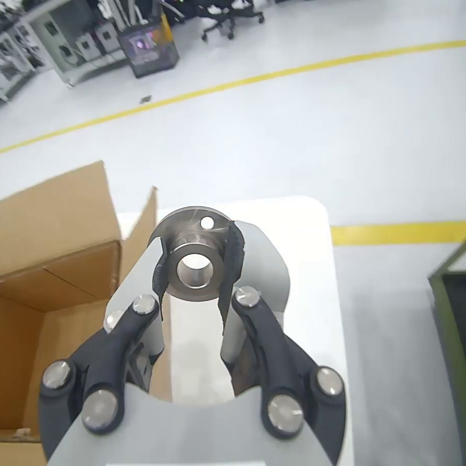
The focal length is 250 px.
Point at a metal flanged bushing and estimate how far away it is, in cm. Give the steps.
Location: (195, 233)
Edge pixels: (181, 299), (192, 207)
Size in pixels = sqrt((192 - 181)**2 + (299 - 207)**2) = 93 px
Physical size ~ 5.1 cm
Distance from the camera = focal length * physical size / size in pixels = 250 * 5.1 / 93 = 13.7 cm
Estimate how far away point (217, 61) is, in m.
2.349
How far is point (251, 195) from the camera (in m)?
1.354
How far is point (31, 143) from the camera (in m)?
2.666
